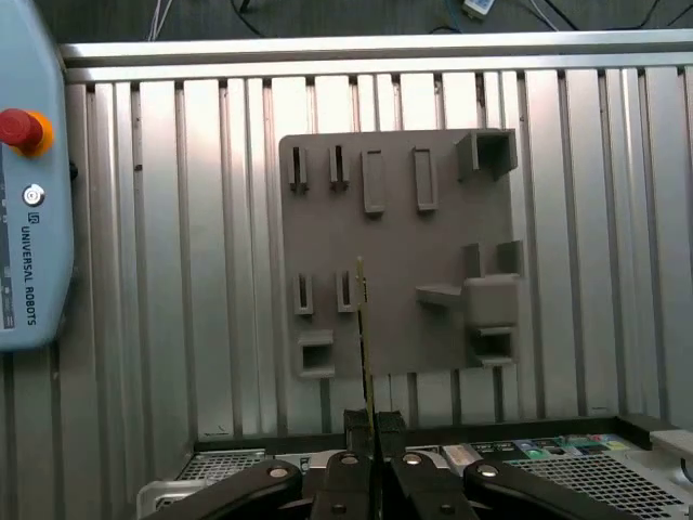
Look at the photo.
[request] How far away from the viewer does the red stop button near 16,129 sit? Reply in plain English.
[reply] Somewhere near 32.2 cm.
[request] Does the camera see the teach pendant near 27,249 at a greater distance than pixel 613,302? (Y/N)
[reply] N
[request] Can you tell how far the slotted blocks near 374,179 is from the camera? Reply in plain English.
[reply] Approximately 37.7 cm.
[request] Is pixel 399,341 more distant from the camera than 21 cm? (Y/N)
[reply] Y
